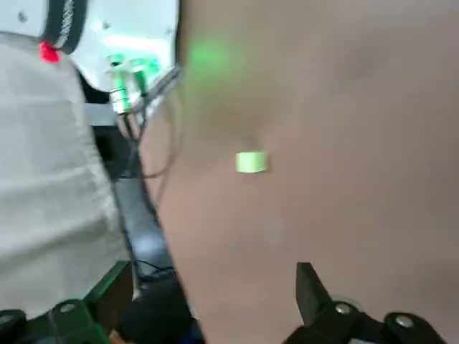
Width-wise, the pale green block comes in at 2.4 cm.
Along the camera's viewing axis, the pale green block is 32.4 cm out.
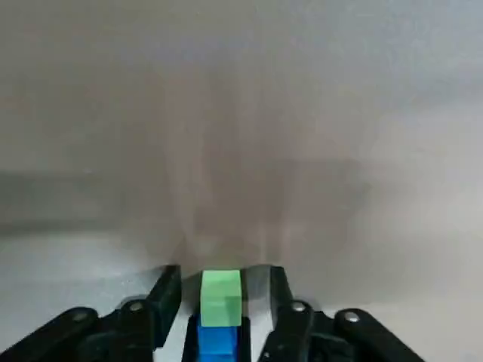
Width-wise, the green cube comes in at 1.9 cm.
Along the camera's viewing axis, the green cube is 14.4 cm out.
